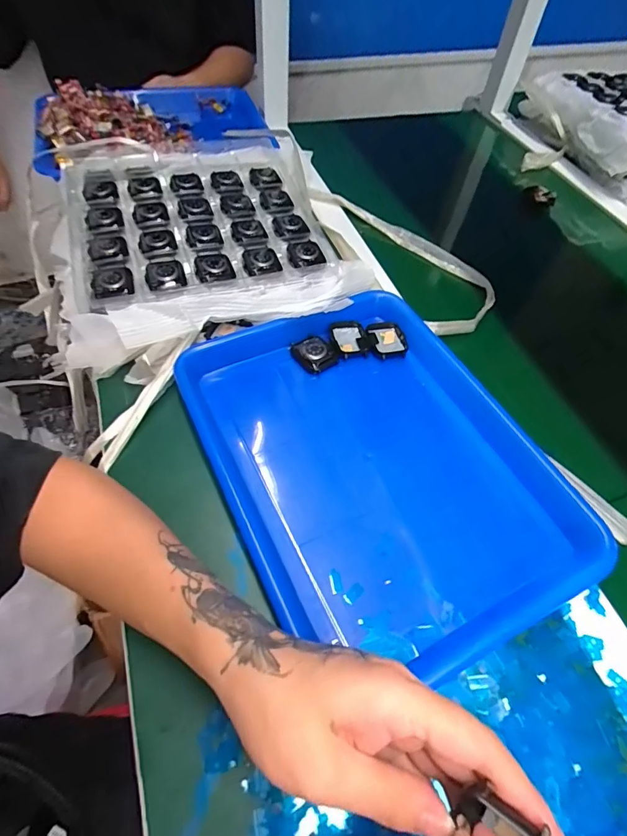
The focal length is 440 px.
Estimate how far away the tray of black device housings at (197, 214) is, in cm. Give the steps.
Edges: (74, 276), (333, 250)
Real size: about 32.5 cm
Size in the image = sqrt((333 - 74)^2 + (276 - 250)^2) = 260 px
Depth = focal length * real size / size in the image = 440 * 32.5 / 260 = 55.0 cm
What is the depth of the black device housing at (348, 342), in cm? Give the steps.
Edges: (345, 322), (351, 356)
Real size: about 3.7 cm
Size in the image = sqrt((351 - 345)^2 + (356 - 322)^2) = 35 px
Depth = focal length * real size / size in the image = 440 * 3.7 / 35 = 46.5 cm
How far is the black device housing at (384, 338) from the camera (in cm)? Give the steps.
Edges: (368, 340), (406, 340)
Real size: about 4.0 cm
Size in the image = 406 - 368 = 38 px
Depth = focal length * real size / size in the image = 440 * 4.0 / 38 = 46.3 cm
